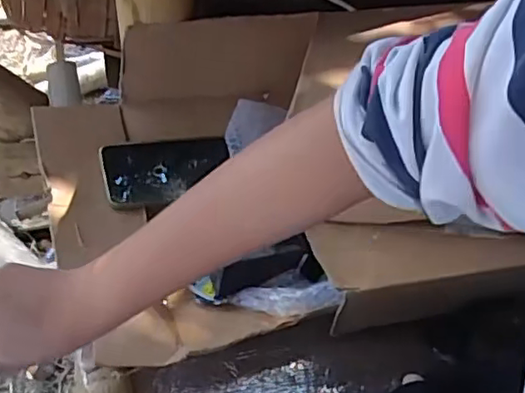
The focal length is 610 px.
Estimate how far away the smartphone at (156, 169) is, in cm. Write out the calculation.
Opposite edges: (101, 166), (229, 156)
Real span across the view ~ 13.9 cm
Apparent span = sqrt((229 - 101)**2 + (166 - 156)**2) = 128 px
Depth = focal length * real span / apparent span = 610 * 13.9 / 128 = 66.2 cm
